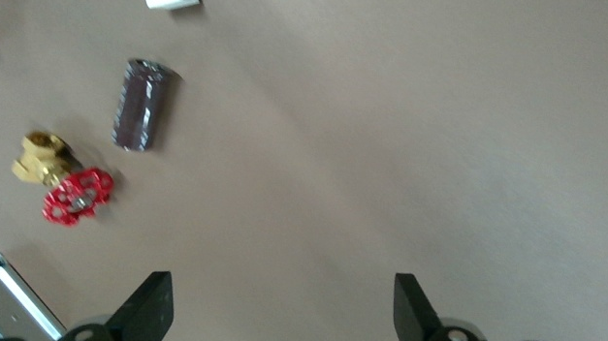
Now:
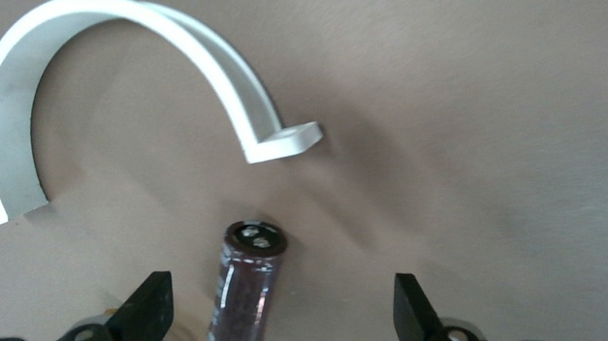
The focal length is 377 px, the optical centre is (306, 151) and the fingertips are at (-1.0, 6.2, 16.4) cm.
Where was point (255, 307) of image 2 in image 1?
[145, 107]
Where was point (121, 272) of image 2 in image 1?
[46, 103]
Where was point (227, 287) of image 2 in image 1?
[127, 92]
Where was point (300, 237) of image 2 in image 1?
[182, 75]
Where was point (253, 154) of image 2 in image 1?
[151, 1]
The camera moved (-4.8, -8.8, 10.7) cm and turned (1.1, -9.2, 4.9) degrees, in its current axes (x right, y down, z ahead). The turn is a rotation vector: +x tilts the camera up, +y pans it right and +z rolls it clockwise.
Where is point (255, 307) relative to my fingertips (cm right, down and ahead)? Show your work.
Same point in image 1: (145, 107)
Lens distortion: small
Corrected for the turn = (145, 107) rotated by (-1.1, 9.2, -4.9) degrees = (210, 127)
Parallax in y = 127 - 307 = -180 px
Pixels from centre = 127 - 151 = -24 px
Depth = (focal length * move down - pixels from centre * move ahead) / parallax = (377 * (-8.8) - (-24) * 10.7) / (-180) = (-3317.6 - (-256.8)) / (-180) = -3060.8 / (-180) = 17.0 cm
Right of the camera = (x - centre x) * depth / focal length = (255 - 306) * 17.0 / 377 = -2.3 cm
Down from the camera = (y - centre y) * depth / focal length = (307 - 151) * 17.0 / 377 = 7.0 cm
From the fingertips = (right, down, depth) - fingertips = (-2.3, 7.0, 17.0) - (-1.0, 6.2, 16.4) = (-1.3, 0.8, 0.6) cm
Would the fingertips close on that exact spot? yes
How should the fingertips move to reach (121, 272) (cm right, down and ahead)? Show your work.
Same point in image 1: (46, 103)
Lens distortion: small
Corrected for the turn = (46, 103) rotated by (-1.1, 9.2, -4.9) degrees = (125, 132)
Parallax in y = 132 - 272 = -140 px
Pixels from centre = 132 - 151 = -19 px
Depth = (focal length * move down - pixels from centre * move ahead) / parallax = (377 * (-8.8) - (-19) * 10.7) / (-140) = (-3317.6 - (-203.3)) / (-140) = -3114.3 / (-140) = 22.2 cm
Right of the camera: about -11.1 cm
Down from the camera: about 7.3 cm
From the fingertips = (right, down, depth) - fingertips = (-11.1, 7.3, 22.2) - (-1.0, 6.2, 16.4) = (-10.1, 1.1, 5.8) cm
Would the fingertips close on that exact spot? no
